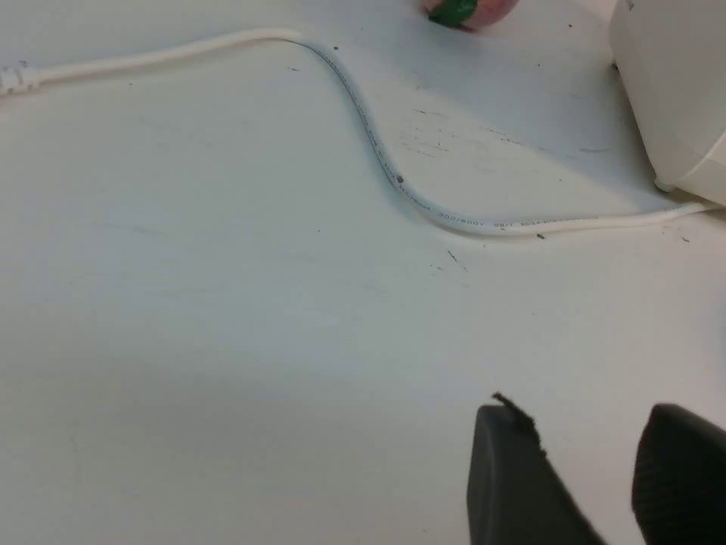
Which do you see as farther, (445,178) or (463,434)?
(445,178)

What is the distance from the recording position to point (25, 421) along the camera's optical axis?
7.63 inches

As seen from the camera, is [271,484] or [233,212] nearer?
[271,484]

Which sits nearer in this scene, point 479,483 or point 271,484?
point 479,483

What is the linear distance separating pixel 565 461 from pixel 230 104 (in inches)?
8.82

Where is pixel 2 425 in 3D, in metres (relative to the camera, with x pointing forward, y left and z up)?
(0.191, 0.104, -0.044)

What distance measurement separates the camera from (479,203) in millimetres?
356

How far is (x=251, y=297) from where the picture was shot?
257 millimetres

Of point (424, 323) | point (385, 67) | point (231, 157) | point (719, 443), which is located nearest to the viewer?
point (719, 443)

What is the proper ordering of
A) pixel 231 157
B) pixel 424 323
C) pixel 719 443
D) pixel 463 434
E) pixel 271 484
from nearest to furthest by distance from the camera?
pixel 719 443
pixel 271 484
pixel 463 434
pixel 424 323
pixel 231 157

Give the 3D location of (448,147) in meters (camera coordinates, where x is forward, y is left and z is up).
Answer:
(0.385, -0.047, 0.070)

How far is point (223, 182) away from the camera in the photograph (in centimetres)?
29.8

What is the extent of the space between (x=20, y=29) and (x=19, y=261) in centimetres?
15.3

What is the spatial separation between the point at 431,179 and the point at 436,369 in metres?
0.12

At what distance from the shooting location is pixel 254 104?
1.138 ft

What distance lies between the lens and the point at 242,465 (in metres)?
0.21

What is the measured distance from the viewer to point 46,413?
0.648 ft

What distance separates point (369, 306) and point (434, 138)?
0.479ft

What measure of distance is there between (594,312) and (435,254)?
8.0 cm

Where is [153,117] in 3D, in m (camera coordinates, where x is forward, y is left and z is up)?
(0.312, 0.097, 0.072)

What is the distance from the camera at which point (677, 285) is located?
368mm

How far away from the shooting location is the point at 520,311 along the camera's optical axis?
1.011ft

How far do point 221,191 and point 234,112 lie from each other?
6.3cm
